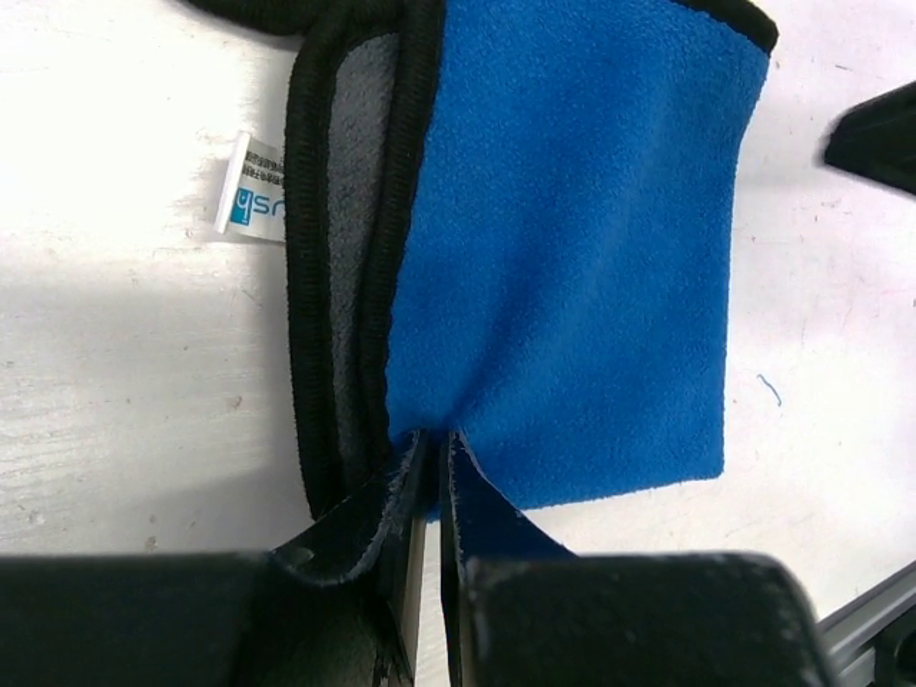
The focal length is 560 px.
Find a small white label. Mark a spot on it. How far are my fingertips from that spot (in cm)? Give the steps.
Where the fingertips would meet: at (436, 440), depth ≈ 14.8 cm
Small white label: at (249, 211), depth ≈ 12.8 cm
Ahead = object depth − fingertip depth = 12.8 − 14.8 = -2.0 cm
Right of the fingertips ≈ -4.2 cm
Down from the fingertips ≈ -5.6 cm
Straight-line distance = √(ahead² + right² + down²) = √((-2.0)² + (-4.2)² + (-5.6)²) = 7.3 cm
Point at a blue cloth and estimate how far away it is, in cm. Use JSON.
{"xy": [558, 335], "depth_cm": 16.2}
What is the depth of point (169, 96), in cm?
11.7
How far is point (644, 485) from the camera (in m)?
0.18
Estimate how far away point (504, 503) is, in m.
0.10
